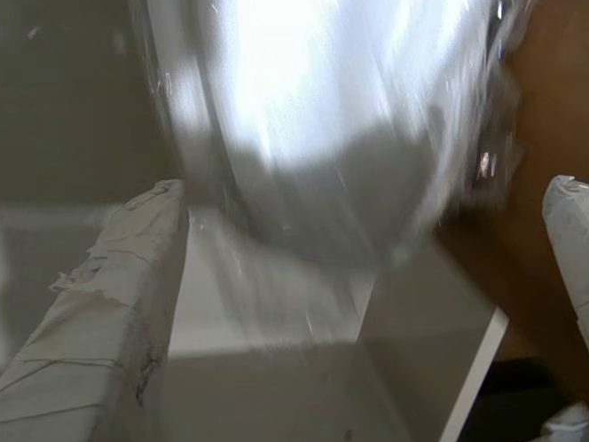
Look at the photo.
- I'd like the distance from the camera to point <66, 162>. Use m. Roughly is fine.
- 0.38 m
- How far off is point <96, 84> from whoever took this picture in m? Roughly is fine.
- 0.36 m
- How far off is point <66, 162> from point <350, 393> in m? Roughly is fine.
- 0.29 m
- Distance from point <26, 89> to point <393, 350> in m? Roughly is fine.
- 0.34 m
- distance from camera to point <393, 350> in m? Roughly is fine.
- 0.49 m
